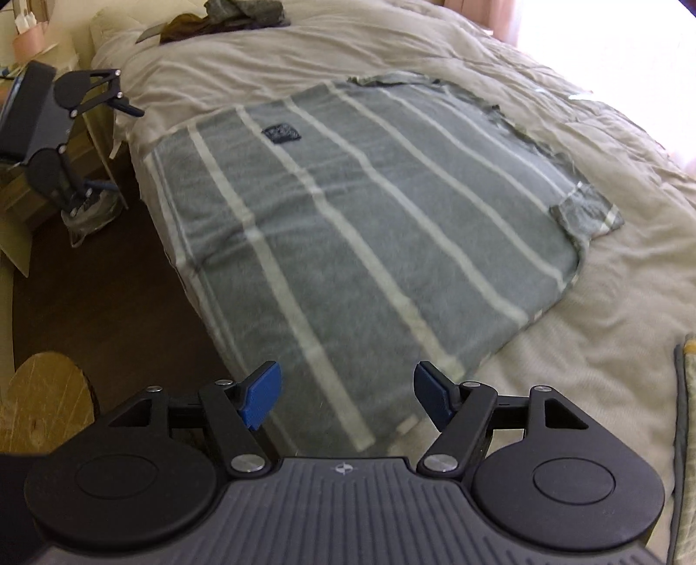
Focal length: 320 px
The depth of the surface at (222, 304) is 267 mm.
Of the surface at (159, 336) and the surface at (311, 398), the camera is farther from the surface at (159, 336).
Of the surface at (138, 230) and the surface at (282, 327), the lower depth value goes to the surface at (282, 327).
